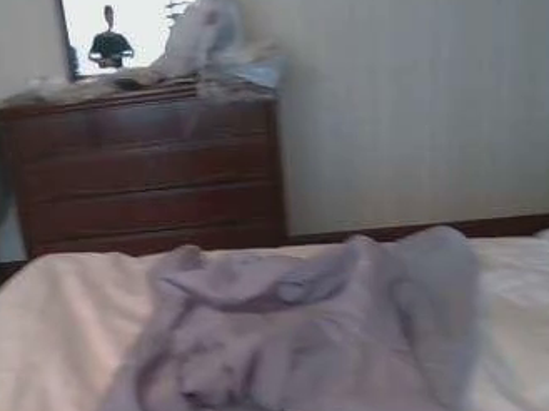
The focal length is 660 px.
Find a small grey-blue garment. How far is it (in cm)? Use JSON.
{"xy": [356, 331], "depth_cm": 75.7}
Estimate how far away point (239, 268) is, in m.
0.88
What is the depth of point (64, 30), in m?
2.93
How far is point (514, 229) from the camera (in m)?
3.08
